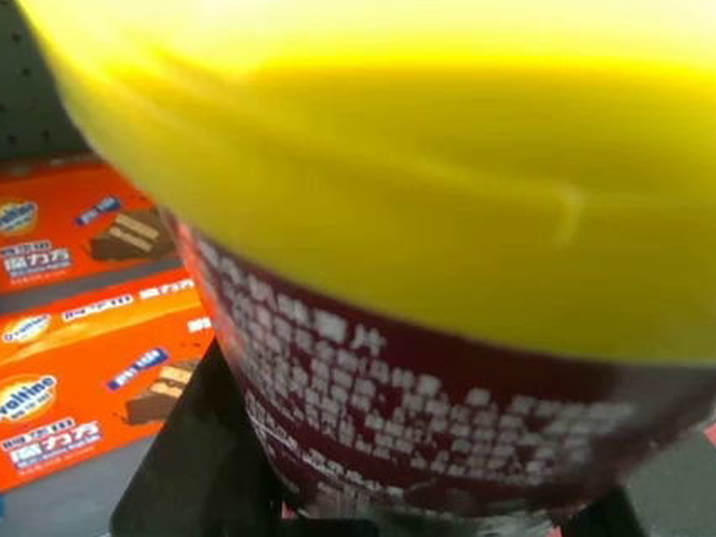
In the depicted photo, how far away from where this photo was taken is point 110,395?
12.86 inches

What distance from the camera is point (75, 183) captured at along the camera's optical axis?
430 millimetres

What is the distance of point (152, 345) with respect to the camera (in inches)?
12.65

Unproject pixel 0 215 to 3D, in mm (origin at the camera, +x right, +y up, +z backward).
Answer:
(-268, 40, -418)

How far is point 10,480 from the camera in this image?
32.3cm

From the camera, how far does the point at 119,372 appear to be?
32.0 centimetres

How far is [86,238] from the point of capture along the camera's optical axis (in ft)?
1.511

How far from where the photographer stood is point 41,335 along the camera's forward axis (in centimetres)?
29.1

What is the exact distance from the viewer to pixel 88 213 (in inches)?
17.66

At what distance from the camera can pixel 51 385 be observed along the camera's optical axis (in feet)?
0.982

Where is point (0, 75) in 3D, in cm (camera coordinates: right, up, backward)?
(-25.6, 13.9, -40.2)

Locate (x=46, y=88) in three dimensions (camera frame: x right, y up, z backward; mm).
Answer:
(-234, 135, -422)
